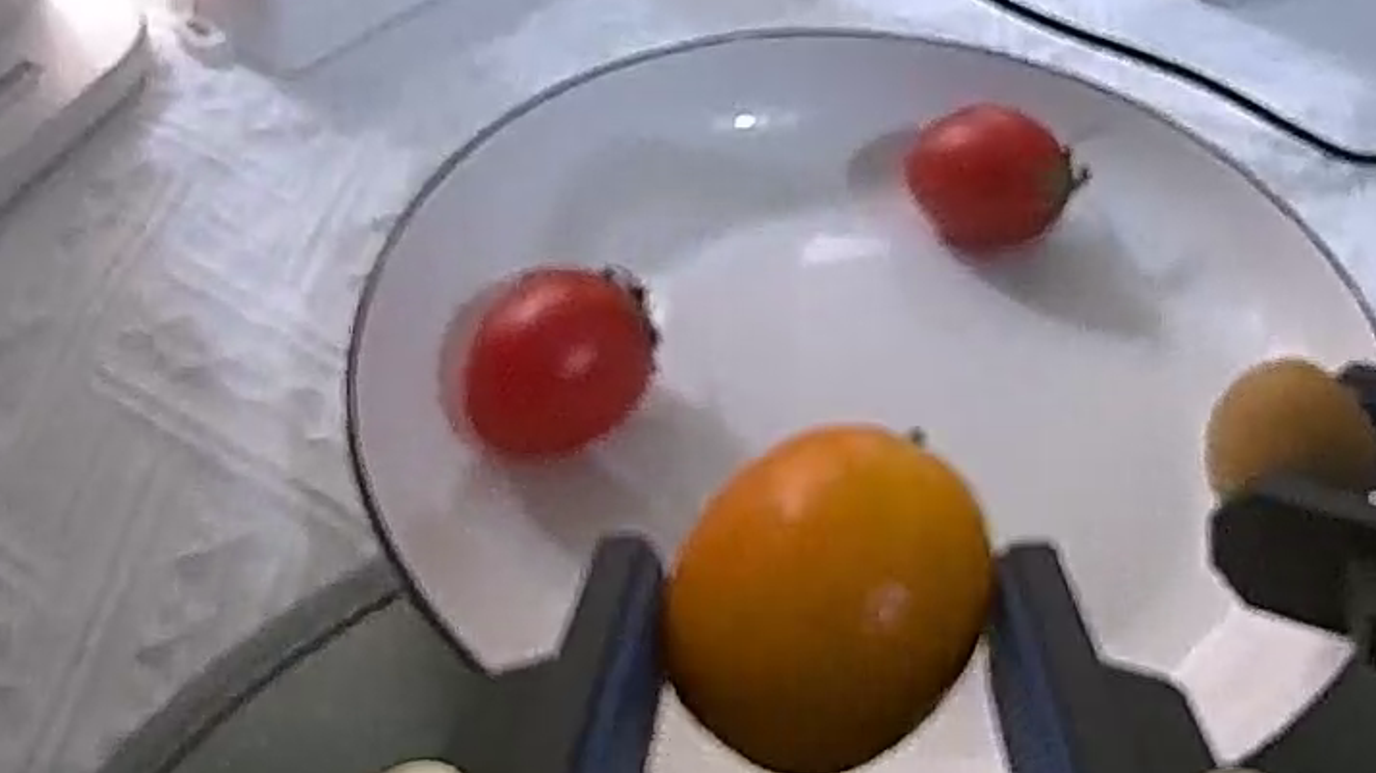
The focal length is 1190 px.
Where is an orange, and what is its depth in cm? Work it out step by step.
Position in the image: (829, 590)
Opposite edges: (720, 739), (932, 457)
Span in the image = sqrt((932 - 720)^2 + (739 - 457)^2) = 353 px
Real span ≈ 3.4 cm
Depth = focal length * real span / span in the image = 1190 * 3.4 / 353 = 11.5 cm
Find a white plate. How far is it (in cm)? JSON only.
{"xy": [733, 174], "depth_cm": 24.1}
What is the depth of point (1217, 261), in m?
0.23
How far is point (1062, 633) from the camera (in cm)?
10.0
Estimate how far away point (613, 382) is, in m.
0.18
